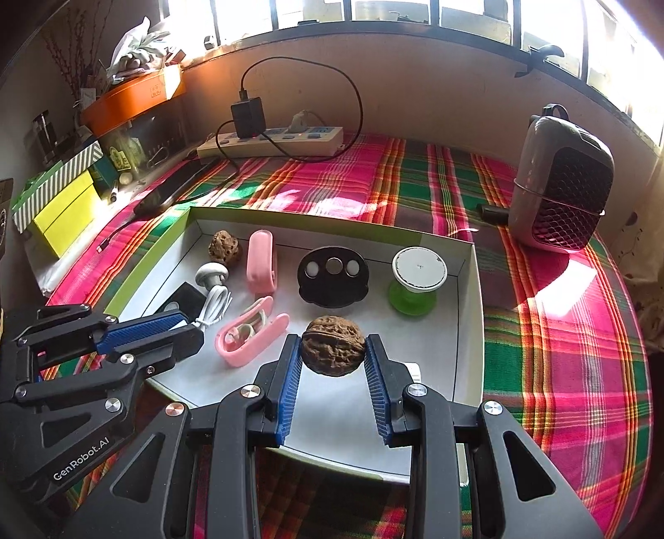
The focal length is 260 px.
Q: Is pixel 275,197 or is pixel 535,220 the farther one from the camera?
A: pixel 275,197
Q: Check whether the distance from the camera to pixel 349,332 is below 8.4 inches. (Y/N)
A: Y.
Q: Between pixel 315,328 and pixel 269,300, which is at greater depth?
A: pixel 269,300
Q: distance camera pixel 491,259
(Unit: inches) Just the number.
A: 8
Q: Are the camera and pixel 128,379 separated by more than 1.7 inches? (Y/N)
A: Y.
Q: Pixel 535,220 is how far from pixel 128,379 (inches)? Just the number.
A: 12
